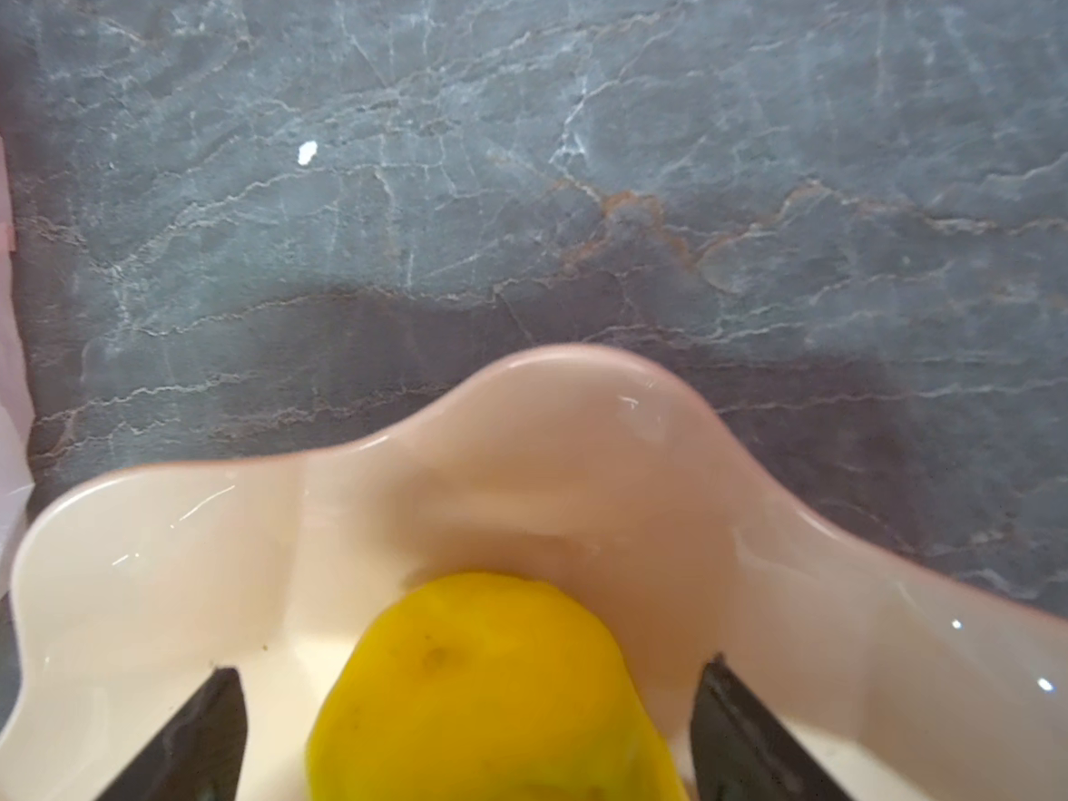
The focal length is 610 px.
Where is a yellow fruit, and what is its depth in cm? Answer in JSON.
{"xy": [495, 755], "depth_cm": 8.9}
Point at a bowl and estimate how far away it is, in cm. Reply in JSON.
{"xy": [167, 547], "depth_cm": 11.5}
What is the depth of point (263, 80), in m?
0.192
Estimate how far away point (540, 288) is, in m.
0.170
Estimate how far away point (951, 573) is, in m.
0.146
